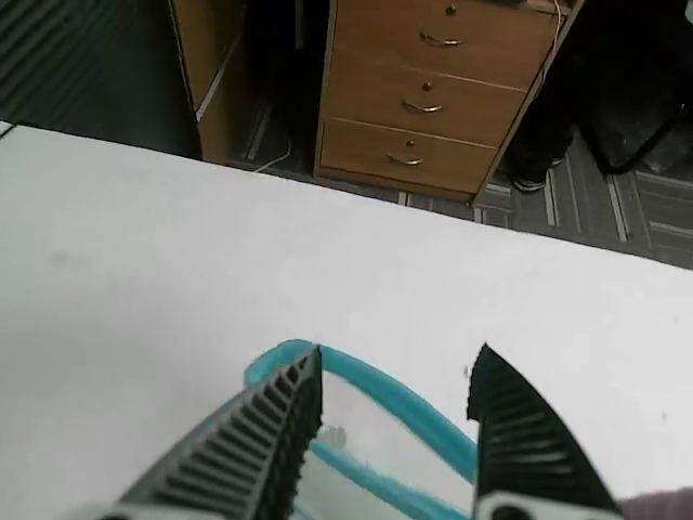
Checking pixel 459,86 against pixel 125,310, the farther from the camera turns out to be pixel 459,86.
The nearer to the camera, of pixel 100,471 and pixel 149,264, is pixel 100,471.
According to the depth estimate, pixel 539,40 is 111.4 centimetres from the camera.
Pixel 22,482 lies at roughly 33.9 centimetres from the camera.
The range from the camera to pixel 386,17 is 112.3 centimetres.
